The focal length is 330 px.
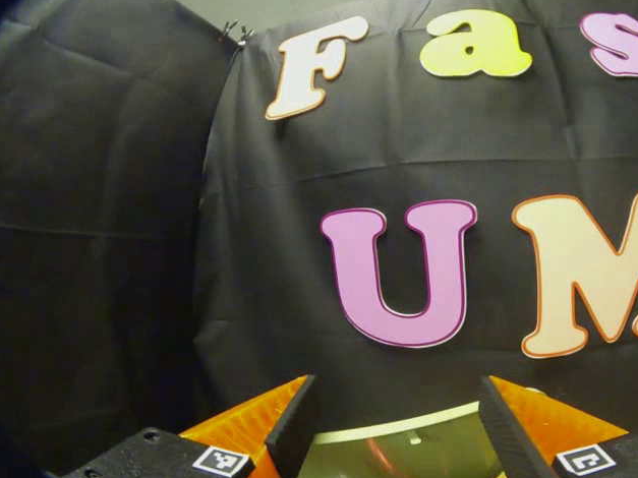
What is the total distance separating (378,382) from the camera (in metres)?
0.600

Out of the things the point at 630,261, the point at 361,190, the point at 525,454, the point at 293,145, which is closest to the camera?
the point at 525,454

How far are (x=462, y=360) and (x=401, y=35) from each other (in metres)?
0.796

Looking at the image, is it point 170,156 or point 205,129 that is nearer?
point 170,156

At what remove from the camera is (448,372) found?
1.691 ft

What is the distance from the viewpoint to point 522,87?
46.0 cm

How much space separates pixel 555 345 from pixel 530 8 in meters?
0.828

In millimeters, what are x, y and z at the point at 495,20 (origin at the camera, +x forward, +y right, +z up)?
(487, 344, 561)

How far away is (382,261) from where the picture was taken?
58.1cm

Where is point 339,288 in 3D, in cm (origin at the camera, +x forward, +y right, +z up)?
(63.1, 3.8, -10.9)

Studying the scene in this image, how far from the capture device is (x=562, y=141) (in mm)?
418

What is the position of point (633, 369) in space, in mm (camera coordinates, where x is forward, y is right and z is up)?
(314, 513, -269)

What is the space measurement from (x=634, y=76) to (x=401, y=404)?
36.13 inches

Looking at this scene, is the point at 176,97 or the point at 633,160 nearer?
the point at 633,160

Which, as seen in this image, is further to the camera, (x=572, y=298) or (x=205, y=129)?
(x=205, y=129)

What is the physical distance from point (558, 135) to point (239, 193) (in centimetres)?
69.7

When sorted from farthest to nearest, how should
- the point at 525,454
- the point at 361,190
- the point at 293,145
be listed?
the point at 293,145 → the point at 361,190 → the point at 525,454

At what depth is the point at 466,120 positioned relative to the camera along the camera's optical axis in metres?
0.509

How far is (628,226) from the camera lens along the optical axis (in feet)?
1.121

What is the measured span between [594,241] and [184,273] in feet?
2.720

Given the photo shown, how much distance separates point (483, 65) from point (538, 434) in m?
0.684

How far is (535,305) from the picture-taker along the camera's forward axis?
42.7cm

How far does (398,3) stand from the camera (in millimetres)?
616
